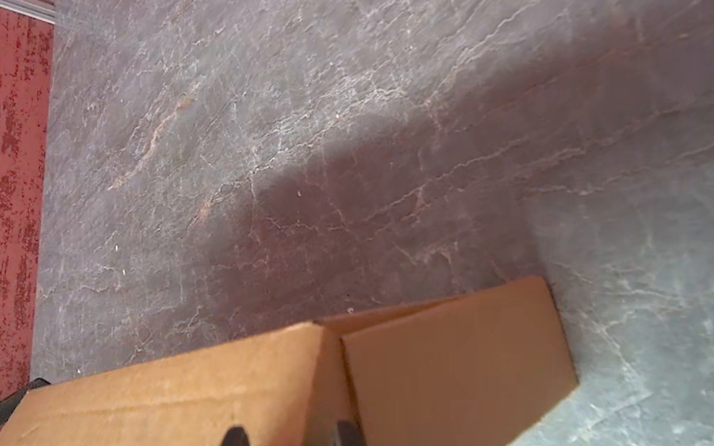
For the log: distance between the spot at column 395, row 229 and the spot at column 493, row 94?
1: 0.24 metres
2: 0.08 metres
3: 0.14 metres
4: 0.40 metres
2

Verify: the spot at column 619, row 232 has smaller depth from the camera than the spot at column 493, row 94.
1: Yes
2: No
1

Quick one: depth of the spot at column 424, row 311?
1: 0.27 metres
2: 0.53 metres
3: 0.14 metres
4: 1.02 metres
3

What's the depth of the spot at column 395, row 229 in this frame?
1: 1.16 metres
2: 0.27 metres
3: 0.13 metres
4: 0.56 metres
2

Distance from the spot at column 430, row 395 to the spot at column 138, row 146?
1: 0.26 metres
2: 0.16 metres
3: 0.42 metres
3

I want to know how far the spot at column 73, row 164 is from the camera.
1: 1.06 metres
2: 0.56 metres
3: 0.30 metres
2

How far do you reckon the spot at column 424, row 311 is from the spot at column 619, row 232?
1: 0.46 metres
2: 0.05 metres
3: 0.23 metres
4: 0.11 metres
4

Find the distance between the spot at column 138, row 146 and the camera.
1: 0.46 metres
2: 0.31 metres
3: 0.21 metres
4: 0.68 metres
1

